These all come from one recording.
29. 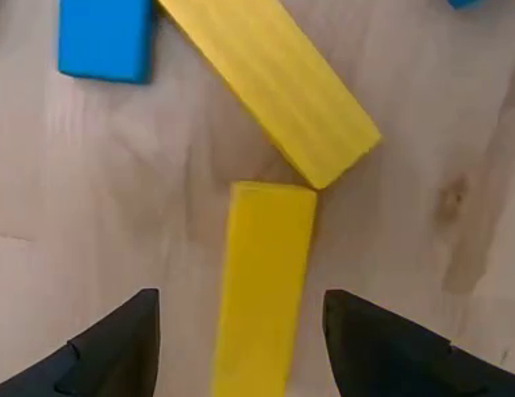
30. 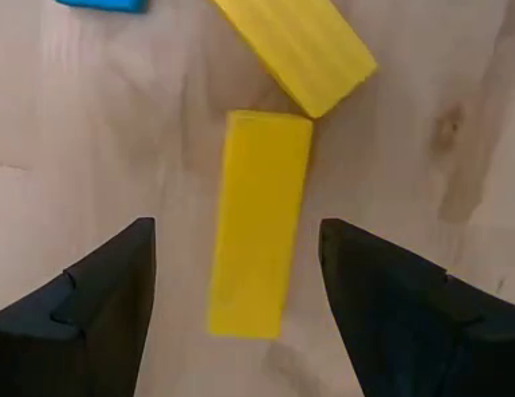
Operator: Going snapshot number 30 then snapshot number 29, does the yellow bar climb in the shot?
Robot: no
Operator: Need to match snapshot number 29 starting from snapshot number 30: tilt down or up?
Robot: up
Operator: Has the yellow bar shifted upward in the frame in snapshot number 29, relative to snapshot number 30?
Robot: no
